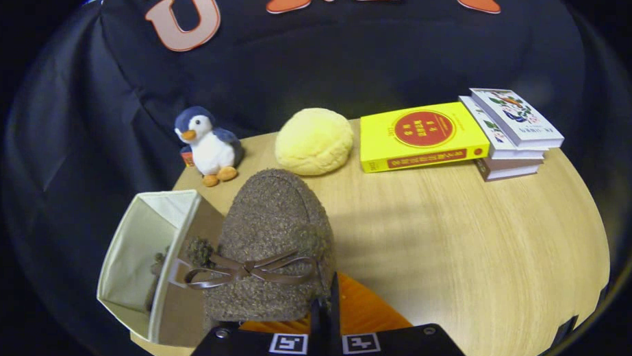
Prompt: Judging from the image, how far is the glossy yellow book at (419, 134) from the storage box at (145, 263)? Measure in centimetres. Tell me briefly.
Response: About 62.1 cm, straight-line.

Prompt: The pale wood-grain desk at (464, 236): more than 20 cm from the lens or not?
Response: yes

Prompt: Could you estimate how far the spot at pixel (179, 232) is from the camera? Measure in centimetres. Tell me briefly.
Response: Its depth is about 23.1 cm.

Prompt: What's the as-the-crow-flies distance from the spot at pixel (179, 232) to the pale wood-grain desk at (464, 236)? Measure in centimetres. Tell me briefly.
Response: Approximately 41.1 cm.

